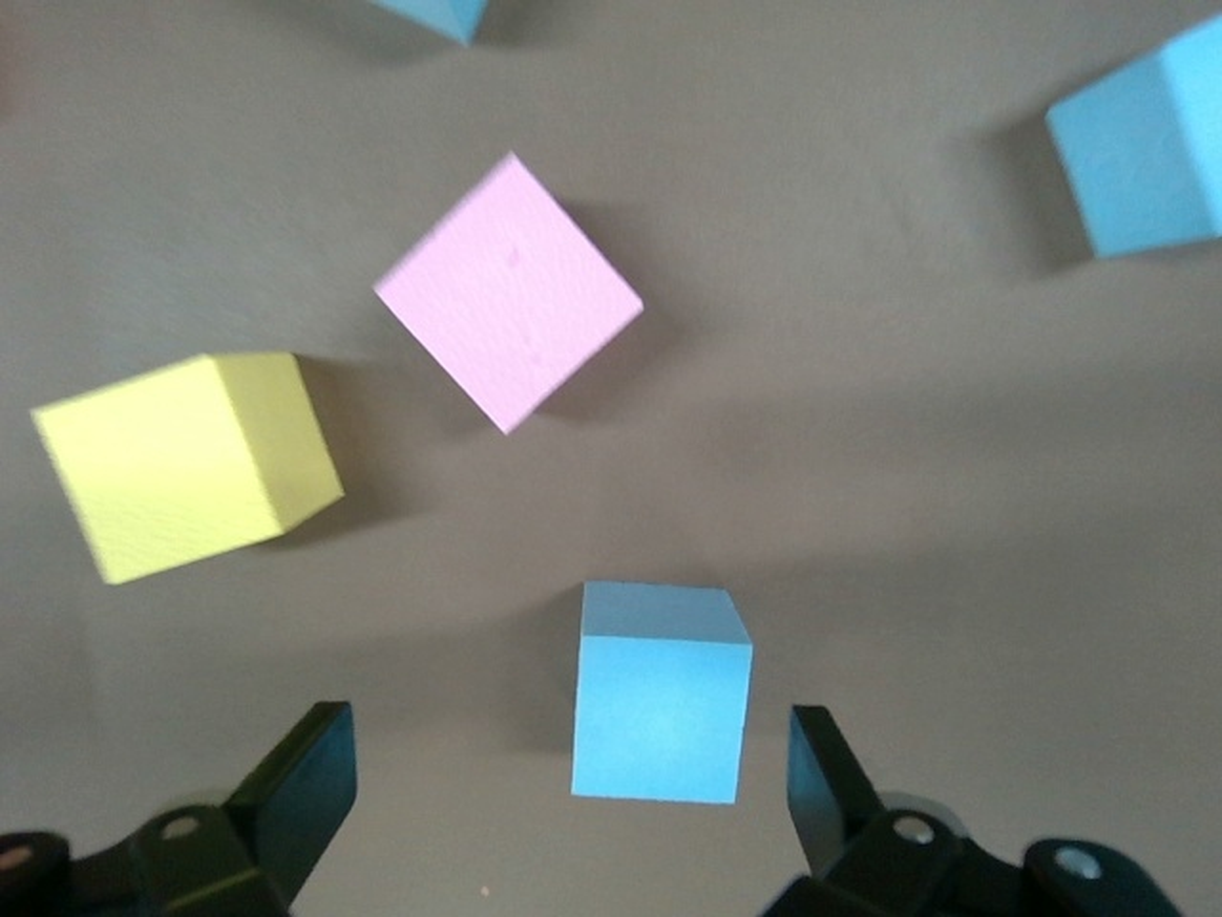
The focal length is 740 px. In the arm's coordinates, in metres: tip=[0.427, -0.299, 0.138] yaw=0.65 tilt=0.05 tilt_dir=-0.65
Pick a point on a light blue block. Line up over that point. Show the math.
Light blue block: at (663, 663)
Where the gripper would land: (587, 569)
Error right in the image ≈ 0.027 m
Error up in the image ≈ -0.018 m
Image right, in the arm's axes = (cos(yaw), sin(yaw)) = (cos(0.65), sin(0.65)) = (0.796, 0.605)
Image up, in the arm's axes = (-sin(yaw), cos(yaw)) = (-0.605, 0.796)
Move = error right × image right + error up × image up = 0.027 × (0.796, 0.605) + (-0.018) × (-0.605, 0.796) = (0.032, 0.002) m
New position = tip + move = (0.427, -0.299) + (0.032, 0.002) = (0.459, -0.297) m
Length of the move = √(0.032² + 0.002²) = 0.032 m
Lined up already (within 0.02 m)? 0.032 ≥ 0.02, so no
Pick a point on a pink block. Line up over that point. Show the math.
Pink block: at (506, 295)
Where the gripper would land: (587, 569)
Error right in the image ≈ -0.020 m
Error up in the image ≈ 0.106 m
Image right, in the arm's axes = (cos(yaw), sin(yaw)) = (cos(0.65), sin(0.65)) = (0.796, 0.605)
Image up, in the arm's axes = (-sin(yaw), cos(yaw)) = (-0.605, 0.796)
Move = error right × image right + error up × image up = -0.020 × (0.796, 0.605) + 0.106 × (-0.605, 0.796) = (-0.080, 0.072) m
New position = tip + move = (0.427, -0.299) + (-0.080, 0.072) = (0.347, -0.227) m
Length of the move = √((-0.080)² + 0.072²) = 0.108 m
Lined up already (within 0.02 m)? 0.108 ≥ 0.02, so no
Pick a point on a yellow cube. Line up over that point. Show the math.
Yellow cube: at (193, 459)
Where the gripper would land: (587, 569)
Error right in the image ≈ -0.122 m
Error up in the image ≈ 0.058 m
Image right, in the arm's axes = (cos(yaw), sin(yaw)) = (cos(0.65), sin(0.65)) = (0.796, 0.605)
Image up, in the arm's axes = (-sin(yaw), cos(yaw)) = (-0.605, 0.796)
Move = error right × image right + error up × image up = -0.122 × (0.796, 0.605) + 0.058 × (-0.605, 0.796) = (-0.132, -0.028) m
New position = tip + move = (0.427, -0.299) + (-0.132, -0.028) = (0.295, -0.327) m
Length of the move = √((-0.132)² + (-0.028)²) = 0.135 m
Lined up already (within 0.02 m)? 0.135 ≥ 0.02, so no
